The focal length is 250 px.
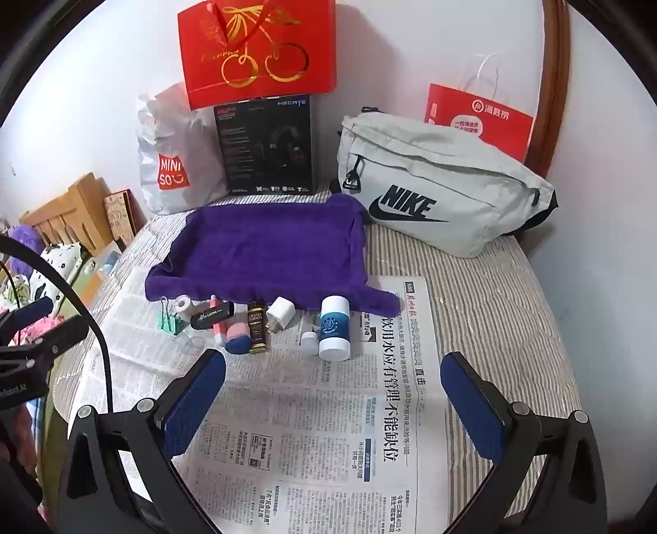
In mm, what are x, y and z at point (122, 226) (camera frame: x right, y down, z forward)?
(-803, -203, 695)

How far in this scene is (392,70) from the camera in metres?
0.40

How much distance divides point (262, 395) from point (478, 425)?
0.24 meters

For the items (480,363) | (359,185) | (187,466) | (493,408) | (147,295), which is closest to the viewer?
(493,408)

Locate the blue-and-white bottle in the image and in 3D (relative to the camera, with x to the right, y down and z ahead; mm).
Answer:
(335, 328), at (2, 56, 286)

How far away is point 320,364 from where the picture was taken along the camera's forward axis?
0.29 metres

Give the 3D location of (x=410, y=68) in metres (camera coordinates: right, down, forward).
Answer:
(0.167, -0.457, 0.388)

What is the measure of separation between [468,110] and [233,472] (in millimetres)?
671

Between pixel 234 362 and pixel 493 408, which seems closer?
pixel 493 408

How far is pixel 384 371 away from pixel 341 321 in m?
0.08

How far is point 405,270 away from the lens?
39.7 centimetres

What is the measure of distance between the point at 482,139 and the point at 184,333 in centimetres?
63.9

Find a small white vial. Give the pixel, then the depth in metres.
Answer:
[310,344], 0.292 metres

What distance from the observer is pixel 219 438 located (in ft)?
0.71

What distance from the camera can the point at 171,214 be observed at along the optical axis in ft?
1.73

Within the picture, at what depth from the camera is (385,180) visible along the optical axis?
40.4 centimetres

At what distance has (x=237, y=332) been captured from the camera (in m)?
0.29

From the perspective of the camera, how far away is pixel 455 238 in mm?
391

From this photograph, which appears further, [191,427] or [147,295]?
[147,295]

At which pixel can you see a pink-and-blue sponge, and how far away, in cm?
(238, 339), 28.6 cm
